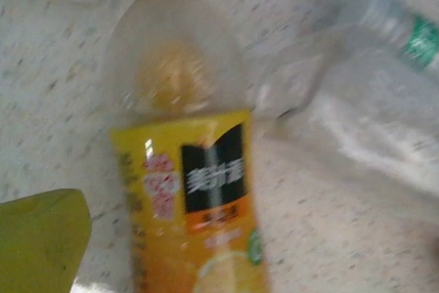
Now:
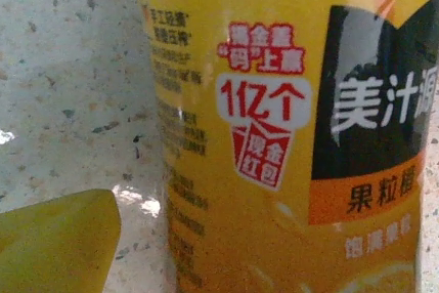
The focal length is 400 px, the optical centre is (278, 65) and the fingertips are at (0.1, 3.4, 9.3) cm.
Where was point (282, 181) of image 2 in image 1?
[173, 216]
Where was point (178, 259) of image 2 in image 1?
[136, 265]
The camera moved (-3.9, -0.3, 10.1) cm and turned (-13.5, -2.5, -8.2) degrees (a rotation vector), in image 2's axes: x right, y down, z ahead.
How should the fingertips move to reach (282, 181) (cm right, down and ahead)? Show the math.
Same point in image 1: (173, 216)
Lens distortion: small
Without the rotation = (173, 216) rotated by (13.5, 2.5, 8.2) degrees = (184, 101)
Disparity in x = 184 − 282 = -98 px
Pixels from centre = 184 − 278 = -94 px
Depth = (focal length × move right − pixels from centre × move ahead) / disparity = (400 × (-3.9) − (-94) × 10.1) / (-98) = (-1560 − (-949.4)) / (-98) = -610.6 / (-98) = 6.2 cm
Right of the camera = (x − centre x) × depth / focal length = (282 − 278) × 6.2 / 400 = 0.1 cm
Down from the camera = (y − centre y) × depth / focal length = (181 − 65) × 6.2 / 400 = 1.8 cm
Offset = (right, down, depth) − fingertips = (0.1, 1.8, 6.2) − (0.1, 3.4, 9.3) = (0.0, -1.6, -3.1) cm
Between the fingers? no
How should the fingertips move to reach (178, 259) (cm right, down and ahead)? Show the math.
Same point in image 1: (136, 265)
Lens distortion: small
Without the rotation = (136, 265) rotated by (13.5, 2.5, 8.2) degrees = (147, 138)
Disparity in y = 138 − 259 = -121 px
Pixels from centre = 138 − 65 = 73 px
Depth = (focal length × move down − pixels from centre × move ahead) / disparity = (400 × (-0.3) − 73 × 10.1) / (-121) = (-120 − 737.3) / (-121) = -857.3 / (-121) = 7.1 cm
Right of the camera = (x − centre x) × depth / focal length = (178 − 278) × 7.1 / 400 = -1.8 cm
Down from the camera = (y − centre y) × depth / focal length = (259 − 65) × 7.1 / 400 = 3.4 cm
Offset = (right, down, depth) − fingertips = (-1.8, 3.4, 7.1) − (0.1, 3.4, 9.3) = (-1.9, 0.0, -2.2) cm
Between the fingers? yes
